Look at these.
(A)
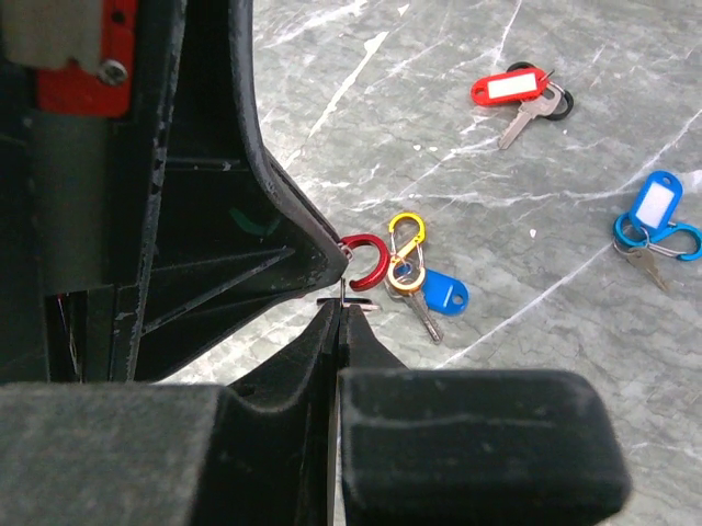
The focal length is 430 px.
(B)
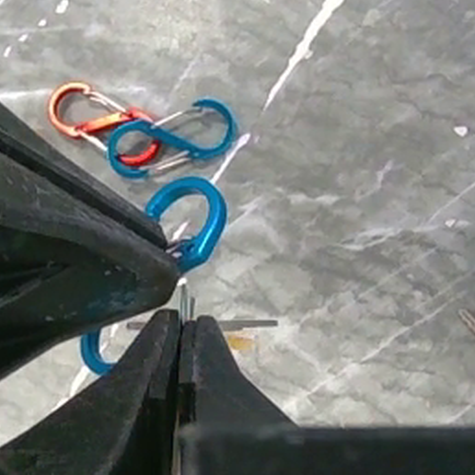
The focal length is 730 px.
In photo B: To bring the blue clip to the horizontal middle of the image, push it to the right.
